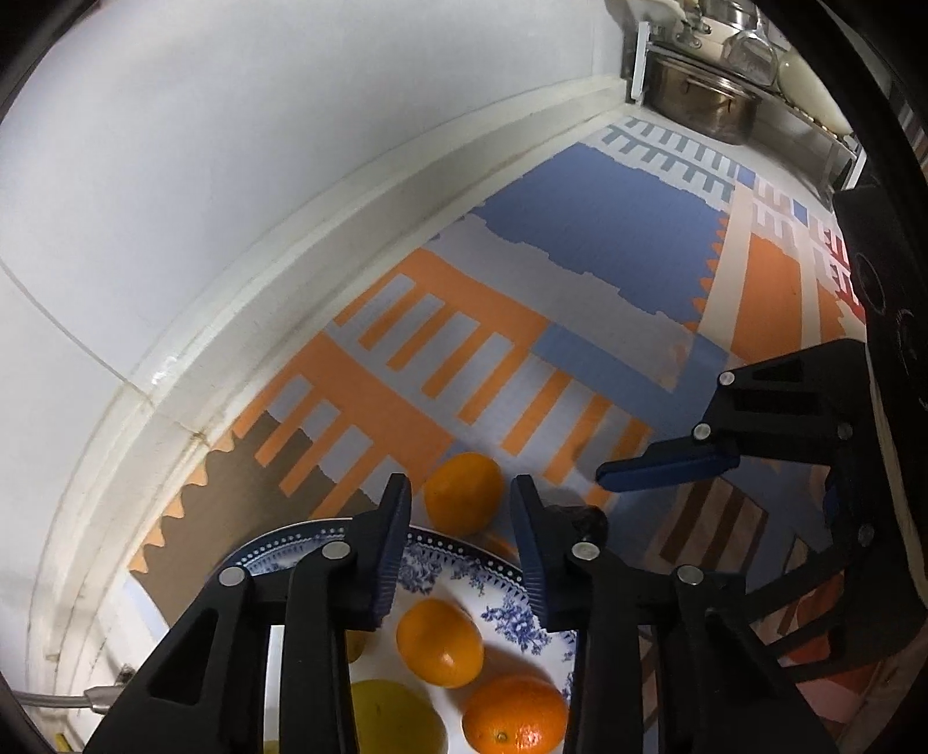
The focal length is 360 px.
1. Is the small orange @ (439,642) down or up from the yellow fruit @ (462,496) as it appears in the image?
down
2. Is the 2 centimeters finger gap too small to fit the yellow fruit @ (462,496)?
yes
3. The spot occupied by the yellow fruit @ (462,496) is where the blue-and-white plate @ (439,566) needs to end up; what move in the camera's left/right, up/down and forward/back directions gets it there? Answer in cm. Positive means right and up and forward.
[+0.9, +3.0, +0.2]
